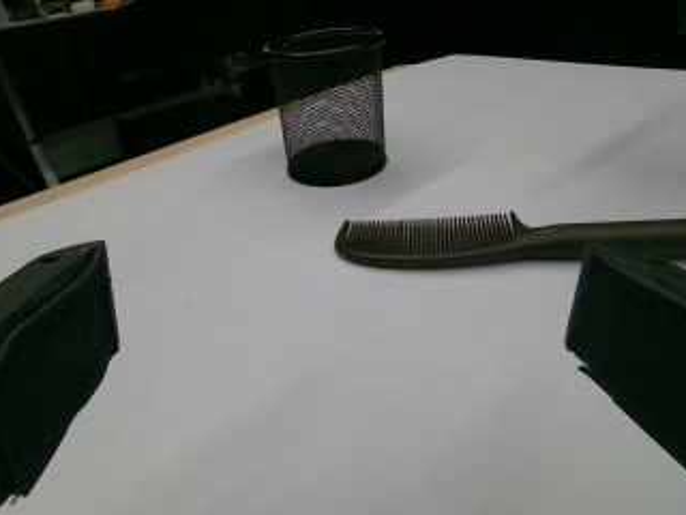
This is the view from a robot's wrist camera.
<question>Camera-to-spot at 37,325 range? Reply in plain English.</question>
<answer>The photo places the spot at 37,325 at a depth of 65 millimeters.</answer>
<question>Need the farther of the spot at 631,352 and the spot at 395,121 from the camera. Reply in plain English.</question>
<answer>In this photo, of the spot at 631,352 and the spot at 395,121, the more distant one is the spot at 395,121.</answer>
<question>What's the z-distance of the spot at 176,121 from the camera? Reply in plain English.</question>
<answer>The camera is separated from the spot at 176,121 by 1265 millimeters.</answer>
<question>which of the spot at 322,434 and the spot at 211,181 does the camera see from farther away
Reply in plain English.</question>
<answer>Ranking the spot at 322,434 and the spot at 211,181 by depth, the farther comes out as the spot at 211,181.</answer>
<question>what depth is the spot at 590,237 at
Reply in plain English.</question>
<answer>Relative to the camera, the spot at 590,237 sits at a depth of 258 millimeters.</answer>
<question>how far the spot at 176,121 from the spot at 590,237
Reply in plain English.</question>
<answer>The direct distance between the spot at 176,121 and the spot at 590,237 works out to 1227 millimeters.</answer>
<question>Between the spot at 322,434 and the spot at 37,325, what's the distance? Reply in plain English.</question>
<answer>The segment joining the spot at 322,434 and the spot at 37,325 has a length of 138 millimeters.</answer>
